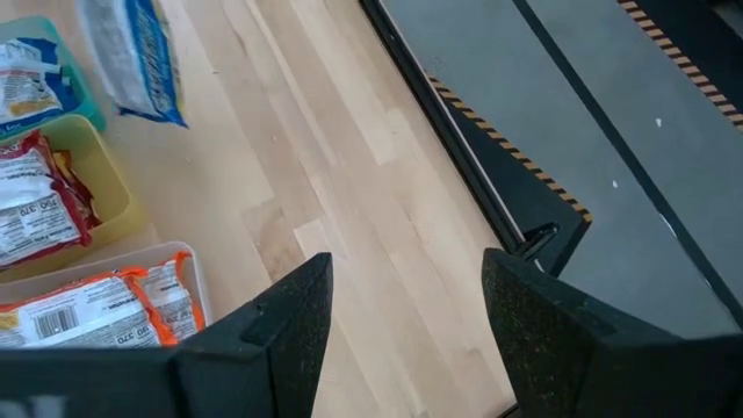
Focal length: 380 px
Q1. How far forward is the packet near (96, 314), measured from the fingertips along where the gripper points?
A1. 17.8 centimeters

Q2. Should the TCP slide left or right to align with the packet near (96, 314)?
A2. left

Q3. For the hand to aim right at the packet near (96, 314), up or down according to its camera?
A3. down

